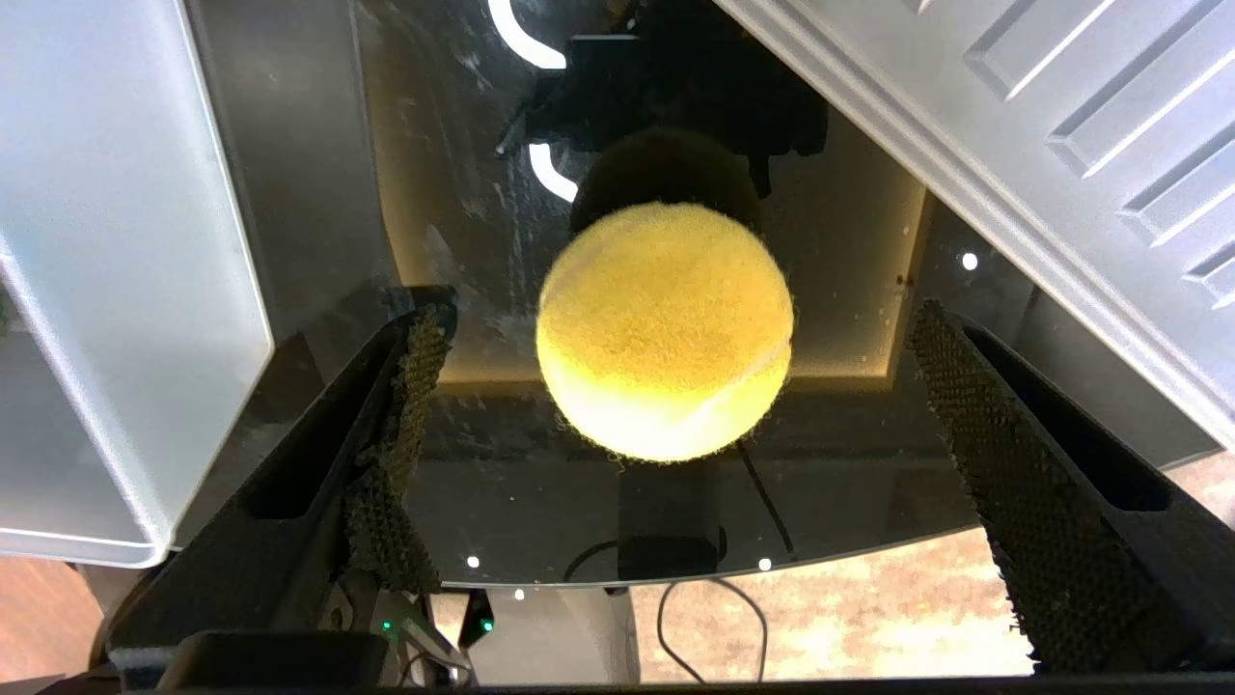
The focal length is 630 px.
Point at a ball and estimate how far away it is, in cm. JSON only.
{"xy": [667, 327], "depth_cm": 13.4}
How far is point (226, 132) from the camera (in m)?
0.172
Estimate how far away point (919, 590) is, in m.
0.913
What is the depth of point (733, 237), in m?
0.142
